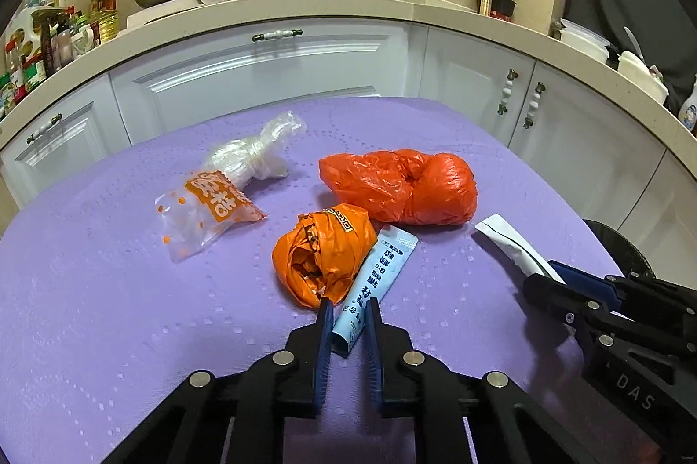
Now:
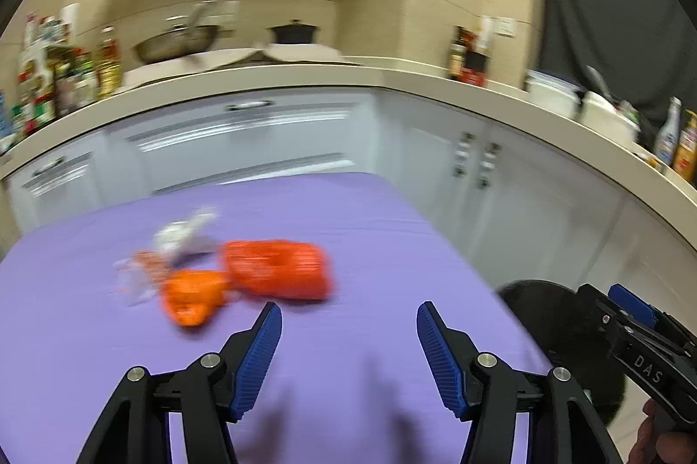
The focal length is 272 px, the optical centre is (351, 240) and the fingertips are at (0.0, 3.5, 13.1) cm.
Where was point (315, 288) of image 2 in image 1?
[461, 209]
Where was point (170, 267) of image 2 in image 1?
[238, 196]
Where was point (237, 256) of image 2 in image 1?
[361, 171]
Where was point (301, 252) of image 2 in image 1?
[442, 163]
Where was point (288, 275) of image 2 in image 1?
[428, 192]
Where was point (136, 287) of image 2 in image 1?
[189, 231]
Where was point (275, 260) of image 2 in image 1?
[410, 174]
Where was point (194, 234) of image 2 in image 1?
[270, 150]
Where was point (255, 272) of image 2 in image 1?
[386, 191]
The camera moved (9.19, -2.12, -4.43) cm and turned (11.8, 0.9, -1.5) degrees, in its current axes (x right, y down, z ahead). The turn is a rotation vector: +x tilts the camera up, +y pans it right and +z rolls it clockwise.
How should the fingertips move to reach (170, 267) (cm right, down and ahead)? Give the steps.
Same point in image 1: (238, 196)
Lens distortion: too large to triangulate
Depth by eye ≈ 20.5 cm
Right of the camera ≈ -16.3 cm
Down from the camera ≈ 2.4 cm
Offset = (right, down, depth) − fingertips = (-16.3, 2.4, 20.5) − (0.0, 3.5, 13.1) = (-16.3, -1.1, 7.4) cm
Between the fingers? no
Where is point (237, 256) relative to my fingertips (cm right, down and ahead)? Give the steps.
Same point in image 1: (361, 171)
Lens distortion: small
Without the rotation = (361, 171) rotated by (-11.8, -0.9, 1.5) degrees = (358, 229)
Shift in x = 358 − 237 = 121 px
Pixels from centre = 358 − 351 = 7 px
Depth = (focal length × move right − pixels from centre × move ahead) ÷ shift = (272 × 9.19 − 7 × (-4.43)) ÷ 121 = (2499.68 − (-31.01)) ÷ 121 = 2530.69 ÷ 121 = 20.9 cm
Right of the camera ≈ -9.3 cm
Down from the camera ≈ 1.4 cm
Offset = (right, down, depth) − fingertips = (-9.3, 1.4, 20.9) − (0.0, 3.5, 13.1) = (-9.3, -2.1, 7.8) cm
Between the fingers? no
